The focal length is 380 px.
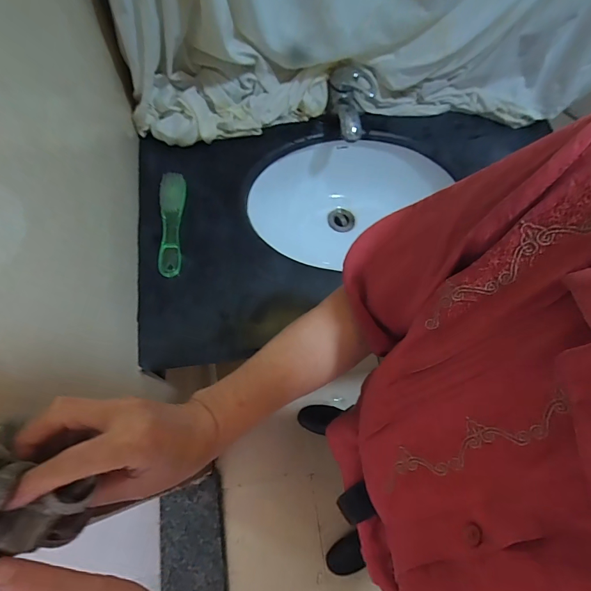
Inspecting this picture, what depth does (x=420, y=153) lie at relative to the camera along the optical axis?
782 millimetres

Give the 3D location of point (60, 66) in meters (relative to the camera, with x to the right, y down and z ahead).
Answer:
(-0.356, -0.346, 0.577)

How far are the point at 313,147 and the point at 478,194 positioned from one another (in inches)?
21.14

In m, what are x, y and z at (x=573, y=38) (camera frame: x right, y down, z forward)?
(0.479, -0.444, 0.658)

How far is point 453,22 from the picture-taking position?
63.9cm

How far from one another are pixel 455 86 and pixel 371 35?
23.6 cm

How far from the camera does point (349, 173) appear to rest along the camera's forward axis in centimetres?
82.8

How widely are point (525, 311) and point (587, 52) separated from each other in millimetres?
709

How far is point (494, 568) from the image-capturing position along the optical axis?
22.7 cm

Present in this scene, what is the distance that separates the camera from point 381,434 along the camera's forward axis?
302 millimetres

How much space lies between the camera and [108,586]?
0.761 feet

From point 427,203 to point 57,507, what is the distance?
0.355m

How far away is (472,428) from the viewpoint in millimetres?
247

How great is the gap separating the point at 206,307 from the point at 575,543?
0.513m

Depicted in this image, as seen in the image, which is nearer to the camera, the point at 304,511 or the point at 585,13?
the point at 585,13

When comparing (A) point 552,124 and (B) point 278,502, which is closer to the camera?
(A) point 552,124

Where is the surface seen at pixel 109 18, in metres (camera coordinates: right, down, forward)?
(-0.273, -0.407, 0.560)

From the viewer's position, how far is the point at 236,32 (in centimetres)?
60.1

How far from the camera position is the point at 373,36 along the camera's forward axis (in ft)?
2.095

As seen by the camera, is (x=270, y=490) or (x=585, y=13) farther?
(x=270, y=490)

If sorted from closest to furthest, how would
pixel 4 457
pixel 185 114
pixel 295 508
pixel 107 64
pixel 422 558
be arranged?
1. pixel 4 457
2. pixel 422 558
3. pixel 107 64
4. pixel 185 114
5. pixel 295 508

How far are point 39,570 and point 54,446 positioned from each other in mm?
71

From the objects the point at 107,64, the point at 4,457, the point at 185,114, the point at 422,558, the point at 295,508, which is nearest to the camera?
the point at 4,457
